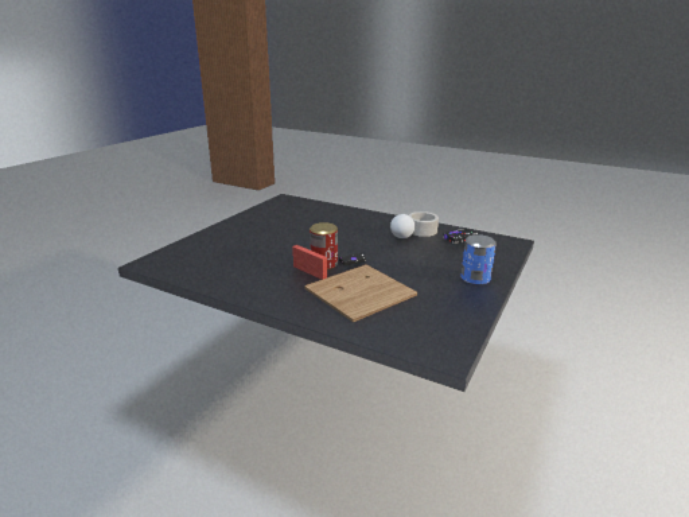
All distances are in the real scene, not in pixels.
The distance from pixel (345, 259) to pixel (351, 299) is 8.3 in.
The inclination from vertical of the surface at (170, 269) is 90°.
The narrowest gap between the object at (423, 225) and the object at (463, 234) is 1.3 in.
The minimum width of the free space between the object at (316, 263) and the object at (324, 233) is 0.6 in.
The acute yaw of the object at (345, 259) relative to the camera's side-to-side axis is 25°.
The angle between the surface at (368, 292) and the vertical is 90°.
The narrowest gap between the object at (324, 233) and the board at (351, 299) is 1.7 in.
